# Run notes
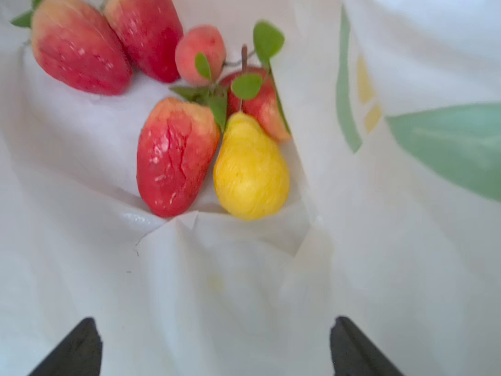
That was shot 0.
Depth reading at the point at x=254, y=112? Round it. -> Around 9 in.
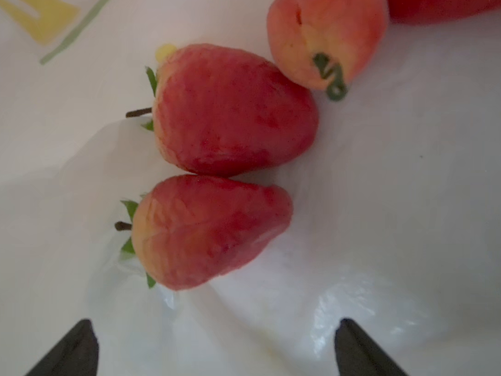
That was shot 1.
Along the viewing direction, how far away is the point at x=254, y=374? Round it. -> It's 6 in away.
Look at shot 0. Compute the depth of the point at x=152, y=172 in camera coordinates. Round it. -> I'd say 7 in.
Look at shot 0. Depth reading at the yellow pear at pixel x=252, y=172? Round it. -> The depth is 8 in.
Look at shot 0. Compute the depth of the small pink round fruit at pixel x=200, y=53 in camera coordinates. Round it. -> It's roughly 8 in from the lens.
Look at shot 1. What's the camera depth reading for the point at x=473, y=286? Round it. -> I'd say 4 in.
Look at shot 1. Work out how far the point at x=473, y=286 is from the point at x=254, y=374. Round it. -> They're about 4 in apart.
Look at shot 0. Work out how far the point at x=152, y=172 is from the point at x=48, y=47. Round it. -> Estimated: 4 in.
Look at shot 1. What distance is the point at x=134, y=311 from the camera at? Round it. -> About 8 in from the camera.
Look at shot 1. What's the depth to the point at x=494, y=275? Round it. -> Around 4 in.
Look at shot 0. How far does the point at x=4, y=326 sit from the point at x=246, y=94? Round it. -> Estimated: 8 in.
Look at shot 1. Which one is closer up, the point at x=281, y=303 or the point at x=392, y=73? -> The point at x=392, y=73, by the look of it.
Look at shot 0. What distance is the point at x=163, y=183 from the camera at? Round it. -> Maybe 8 in.
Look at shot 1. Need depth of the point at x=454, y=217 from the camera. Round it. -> About 4 in.
